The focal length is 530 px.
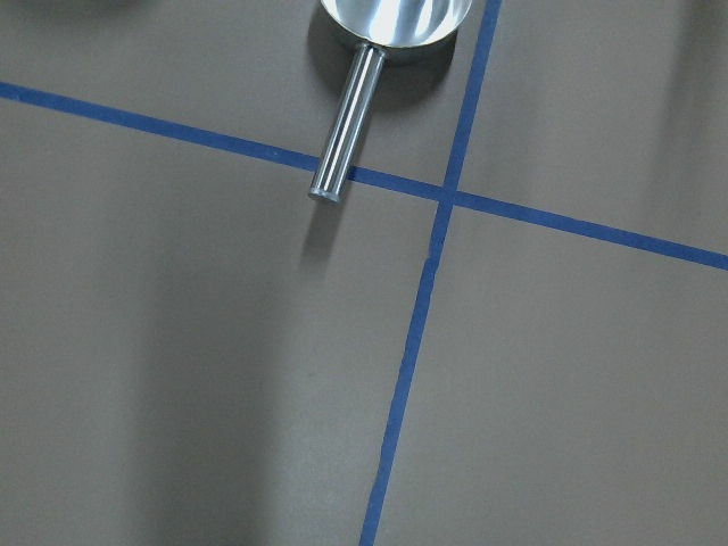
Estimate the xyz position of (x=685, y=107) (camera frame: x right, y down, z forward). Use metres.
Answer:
(0.221, -0.113, 0.362)

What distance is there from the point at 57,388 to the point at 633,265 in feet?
1.291

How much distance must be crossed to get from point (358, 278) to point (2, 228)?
233 millimetres

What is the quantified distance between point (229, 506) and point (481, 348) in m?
0.199

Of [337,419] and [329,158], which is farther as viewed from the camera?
[337,419]

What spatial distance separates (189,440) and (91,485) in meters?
0.069

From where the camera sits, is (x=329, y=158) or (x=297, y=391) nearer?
(x=329, y=158)

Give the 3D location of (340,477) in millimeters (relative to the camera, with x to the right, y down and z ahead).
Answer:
(-17, 138, 352)

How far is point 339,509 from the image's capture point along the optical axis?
0.352 metres

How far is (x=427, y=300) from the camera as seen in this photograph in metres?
0.354

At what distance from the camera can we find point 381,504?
1.161ft

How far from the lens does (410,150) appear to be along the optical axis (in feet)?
1.156

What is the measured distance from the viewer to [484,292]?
0.356 metres

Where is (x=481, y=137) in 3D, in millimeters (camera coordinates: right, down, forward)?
(78, -91, 355)

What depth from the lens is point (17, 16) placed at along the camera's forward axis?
33.9 cm

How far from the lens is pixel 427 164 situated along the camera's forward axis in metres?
0.353

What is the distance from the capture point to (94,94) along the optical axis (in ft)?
1.121

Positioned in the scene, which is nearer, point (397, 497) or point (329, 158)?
point (329, 158)

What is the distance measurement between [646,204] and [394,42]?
0.205 meters

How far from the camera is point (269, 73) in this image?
1.139 ft

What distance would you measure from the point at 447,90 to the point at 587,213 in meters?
0.127
